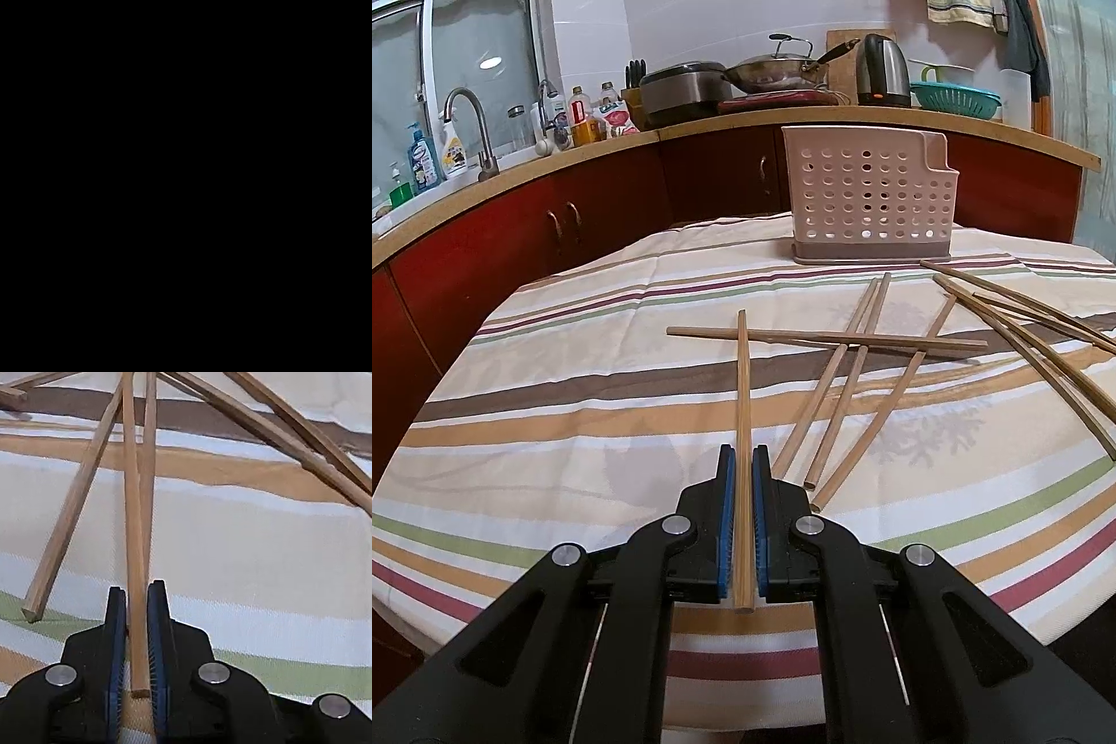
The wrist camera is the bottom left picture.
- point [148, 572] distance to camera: 14.2 centimetres
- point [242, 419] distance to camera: 20.1 centimetres
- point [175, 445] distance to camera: 18.7 centimetres
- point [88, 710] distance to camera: 7.4 centimetres
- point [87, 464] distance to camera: 17.5 centimetres
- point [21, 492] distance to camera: 16.5 centimetres
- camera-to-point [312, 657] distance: 12.4 centimetres
